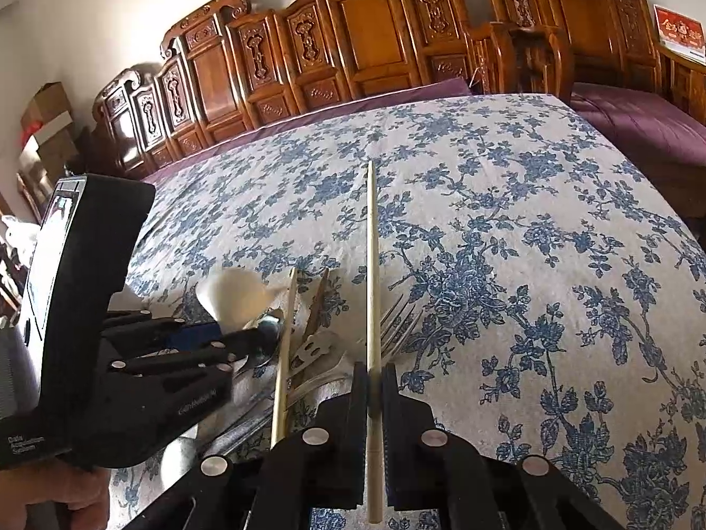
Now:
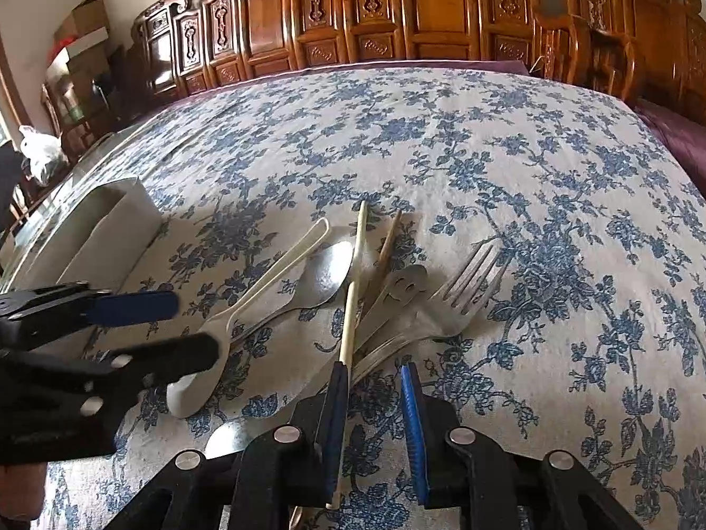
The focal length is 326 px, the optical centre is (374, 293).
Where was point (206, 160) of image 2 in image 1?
[173, 244]
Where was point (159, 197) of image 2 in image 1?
[138, 284]
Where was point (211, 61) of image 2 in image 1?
[172, 133]
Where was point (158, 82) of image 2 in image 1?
[126, 160]
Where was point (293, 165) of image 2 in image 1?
[242, 240]
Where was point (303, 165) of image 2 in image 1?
[251, 239]
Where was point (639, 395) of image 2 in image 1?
[559, 395]
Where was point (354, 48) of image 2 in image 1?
[302, 99]
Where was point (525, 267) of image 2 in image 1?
[437, 298]
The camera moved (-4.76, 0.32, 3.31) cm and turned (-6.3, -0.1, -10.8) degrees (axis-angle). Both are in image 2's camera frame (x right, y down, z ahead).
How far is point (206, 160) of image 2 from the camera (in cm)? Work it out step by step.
In image 1: (173, 244)
Lens distortion: too large to triangulate
Depth ~ 33.5 cm
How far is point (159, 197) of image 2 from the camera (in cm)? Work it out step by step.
In image 1: (138, 284)
Lens distortion: too large to triangulate
Depth ~ 30.1 cm
